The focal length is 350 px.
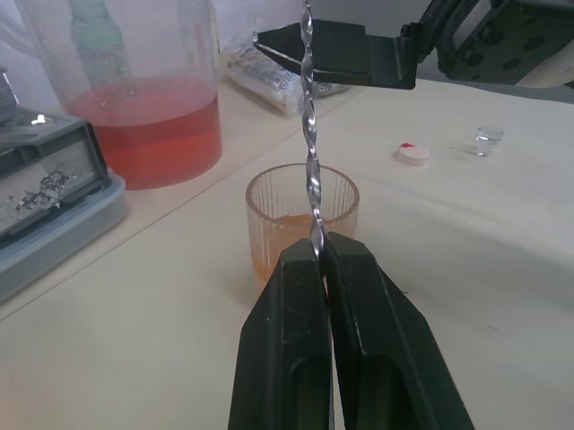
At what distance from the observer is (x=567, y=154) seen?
41.7 centimetres

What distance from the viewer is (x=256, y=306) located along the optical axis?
70mm

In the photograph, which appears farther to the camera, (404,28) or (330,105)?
(330,105)

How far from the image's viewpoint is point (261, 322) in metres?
0.065

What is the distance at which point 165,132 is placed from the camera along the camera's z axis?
355 mm

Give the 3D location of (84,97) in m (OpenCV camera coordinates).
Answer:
(-0.181, -0.108, 0.322)

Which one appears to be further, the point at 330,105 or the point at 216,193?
the point at 330,105

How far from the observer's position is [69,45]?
0.295 m

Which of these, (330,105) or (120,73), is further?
(330,105)

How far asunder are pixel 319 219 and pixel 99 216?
277 mm

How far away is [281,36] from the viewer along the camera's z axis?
151 millimetres

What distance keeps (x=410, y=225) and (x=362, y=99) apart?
0.323 m

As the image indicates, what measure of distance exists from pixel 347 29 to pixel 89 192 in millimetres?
266

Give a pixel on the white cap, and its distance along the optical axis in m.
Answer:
(413, 154), 0.413 m

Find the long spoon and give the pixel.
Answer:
(309, 135)

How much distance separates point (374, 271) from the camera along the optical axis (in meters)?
0.072

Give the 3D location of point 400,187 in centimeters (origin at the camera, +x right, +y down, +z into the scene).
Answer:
(12.4, -2.9, 37.3)

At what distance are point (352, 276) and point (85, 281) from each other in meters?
0.276

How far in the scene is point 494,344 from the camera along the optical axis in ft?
0.736
